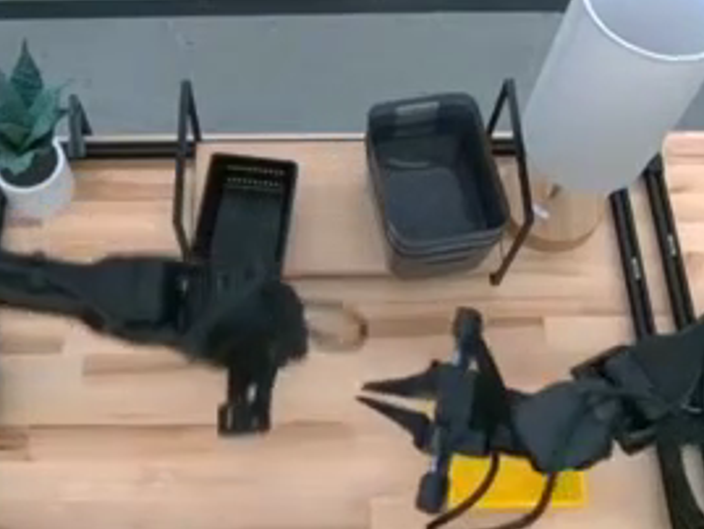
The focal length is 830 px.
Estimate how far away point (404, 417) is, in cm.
73.4
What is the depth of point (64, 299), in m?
0.690
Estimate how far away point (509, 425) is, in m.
0.695
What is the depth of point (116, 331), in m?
0.721
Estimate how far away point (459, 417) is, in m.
0.655
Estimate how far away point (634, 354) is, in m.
0.686
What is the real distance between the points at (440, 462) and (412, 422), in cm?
4.2
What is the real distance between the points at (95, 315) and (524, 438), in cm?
37.2
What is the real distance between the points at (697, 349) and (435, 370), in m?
0.212
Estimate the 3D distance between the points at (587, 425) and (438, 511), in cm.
15.1
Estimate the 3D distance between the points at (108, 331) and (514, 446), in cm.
35.7
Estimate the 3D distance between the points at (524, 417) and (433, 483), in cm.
9.4
